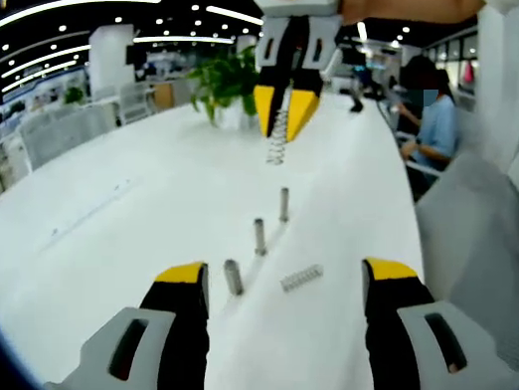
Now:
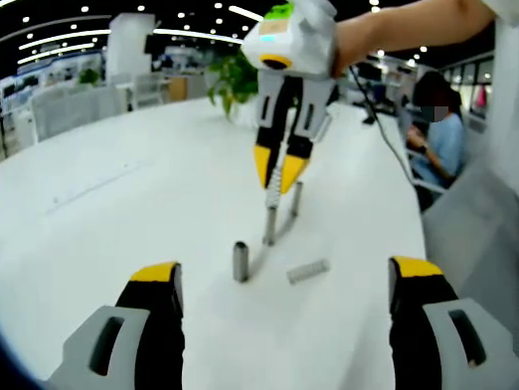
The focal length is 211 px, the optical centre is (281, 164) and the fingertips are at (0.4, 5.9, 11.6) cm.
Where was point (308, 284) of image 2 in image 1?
[302, 291]
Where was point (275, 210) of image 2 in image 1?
[261, 222]
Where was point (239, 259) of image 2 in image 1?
[231, 274]
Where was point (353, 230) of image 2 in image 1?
[346, 230]
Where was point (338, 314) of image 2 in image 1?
[333, 319]
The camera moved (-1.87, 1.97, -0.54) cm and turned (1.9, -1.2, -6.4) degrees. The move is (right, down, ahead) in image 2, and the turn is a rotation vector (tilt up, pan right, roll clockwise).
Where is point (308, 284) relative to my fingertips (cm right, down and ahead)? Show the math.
Match in image 1: (302, 291)
Lens distortion: too large to triangulate
Depth ≈ 21.4 cm
Right of the camera ≈ 3.1 cm
Down from the camera ≈ 13.7 cm
From the fingertips = (right, down, depth) - fingertips = (3.1, 13.7, 21.4) - (0.4, 5.9, 11.6) = (2.7, 7.8, 9.8) cm
Between the fingers? no
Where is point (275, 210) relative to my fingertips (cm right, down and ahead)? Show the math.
Match in image 1: (261, 222)
Lens distortion: too large to triangulate
Depth ≈ 24.5 cm
Right of the camera = (x - centre x) × depth / focal length = (275 - 281) × 24.5 / 211 = -0.7 cm
Down from the camera = (y - centre y) × depth / focal length = (210 - 164) × 24.5 / 211 = 5.3 cm
From the fingertips = (right, down, depth) - fingertips = (-0.7, 5.3, 24.5) - (0.4, 5.9, 11.6) = (-1.1, -0.6, 12.9) cm
Between the fingers? no
